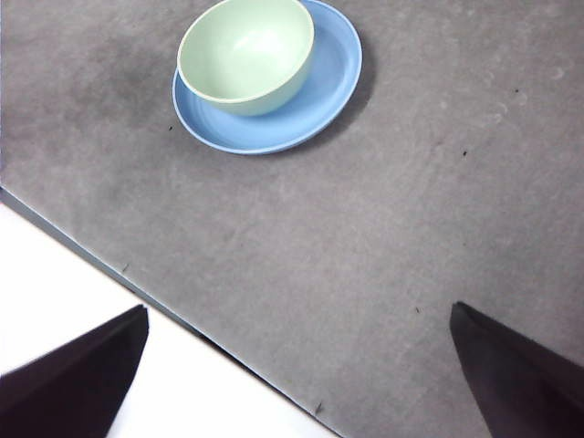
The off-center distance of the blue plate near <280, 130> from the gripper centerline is 1.9 centimeters to the left.
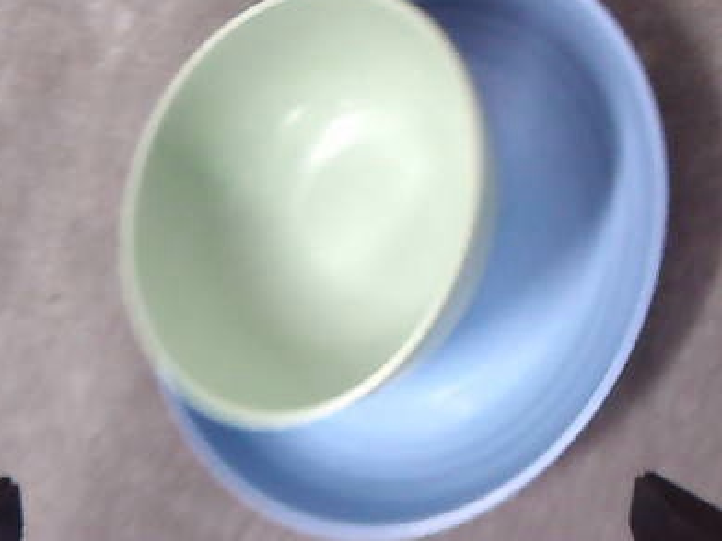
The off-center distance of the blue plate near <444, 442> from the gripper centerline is 3.9 centimeters to the right.
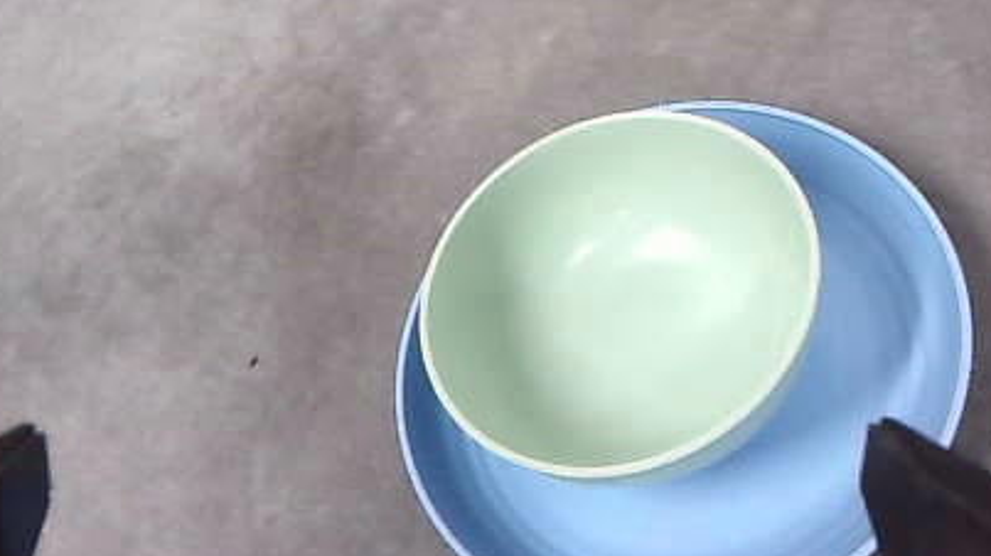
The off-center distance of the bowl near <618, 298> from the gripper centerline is 6.2 centimeters to the right.
